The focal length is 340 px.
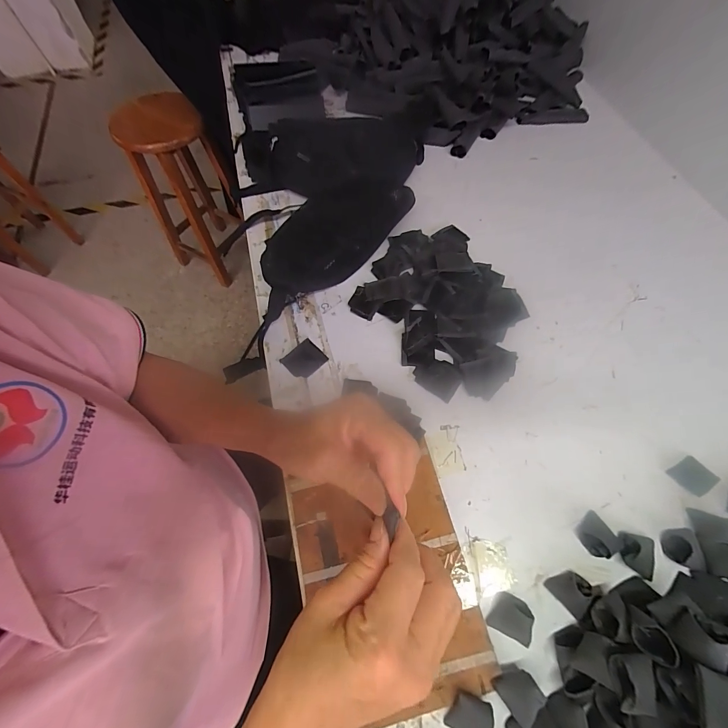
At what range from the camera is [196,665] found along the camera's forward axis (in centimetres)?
26.6

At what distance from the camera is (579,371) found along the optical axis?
50.4 cm

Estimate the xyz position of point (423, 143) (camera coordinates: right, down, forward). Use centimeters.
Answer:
(12.9, -47.6, 73.8)

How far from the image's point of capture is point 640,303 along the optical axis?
1.815 feet

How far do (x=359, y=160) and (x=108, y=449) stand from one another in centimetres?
59.7

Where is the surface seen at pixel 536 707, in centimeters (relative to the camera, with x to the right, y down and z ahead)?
(15.7, 31.2, 31.1)

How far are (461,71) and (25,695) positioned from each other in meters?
1.031

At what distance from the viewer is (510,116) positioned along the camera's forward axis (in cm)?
75.3

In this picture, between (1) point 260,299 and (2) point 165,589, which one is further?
(1) point 260,299

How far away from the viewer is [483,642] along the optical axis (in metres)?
0.349

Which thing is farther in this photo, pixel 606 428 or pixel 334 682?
pixel 606 428

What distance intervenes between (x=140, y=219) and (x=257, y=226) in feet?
5.367

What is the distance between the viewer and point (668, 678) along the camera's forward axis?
30.5 centimetres

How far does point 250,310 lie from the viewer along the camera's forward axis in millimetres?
1469

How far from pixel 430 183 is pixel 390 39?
0.441 meters

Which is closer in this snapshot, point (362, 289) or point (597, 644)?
point (597, 644)

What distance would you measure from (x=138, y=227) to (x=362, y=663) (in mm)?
2234

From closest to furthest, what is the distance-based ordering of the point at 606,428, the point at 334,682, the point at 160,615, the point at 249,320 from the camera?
the point at 334,682, the point at 160,615, the point at 606,428, the point at 249,320

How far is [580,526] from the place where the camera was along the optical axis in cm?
40.7

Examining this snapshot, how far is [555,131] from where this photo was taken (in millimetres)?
762

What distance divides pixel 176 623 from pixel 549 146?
976 millimetres

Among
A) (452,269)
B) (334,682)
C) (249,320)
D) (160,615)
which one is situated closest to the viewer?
(334,682)

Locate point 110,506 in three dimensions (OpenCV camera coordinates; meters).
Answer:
(-0.170, 0.095, 0.229)
